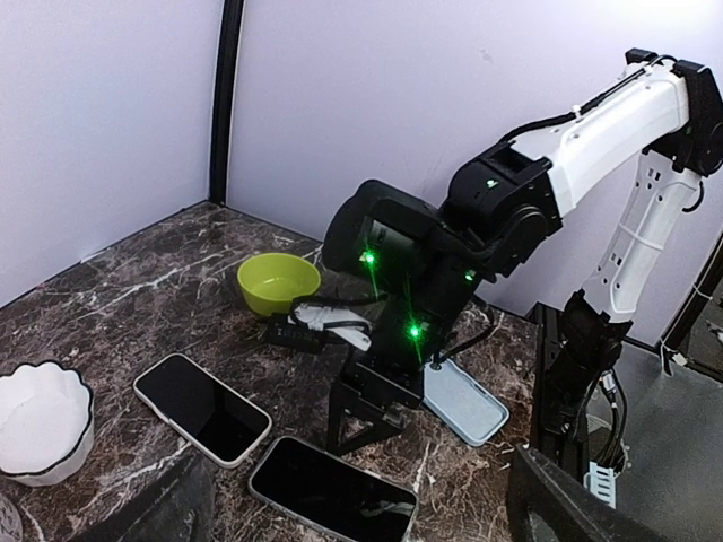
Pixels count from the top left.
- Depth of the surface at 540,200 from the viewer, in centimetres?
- The camera is 25.0 cm from the surface at 540,200.
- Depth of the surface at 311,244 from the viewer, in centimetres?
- The camera is 71.0 cm from the surface at 311,244.
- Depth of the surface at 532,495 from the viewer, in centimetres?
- The camera is 7.5 cm from the surface at 532,495.
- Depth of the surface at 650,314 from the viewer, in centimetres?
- The camera is 58.3 cm from the surface at 650,314.
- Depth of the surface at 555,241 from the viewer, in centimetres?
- The camera is 61.6 cm from the surface at 555,241.
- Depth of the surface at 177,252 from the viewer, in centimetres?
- The camera is 61.1 cm from the surface at 177,252.
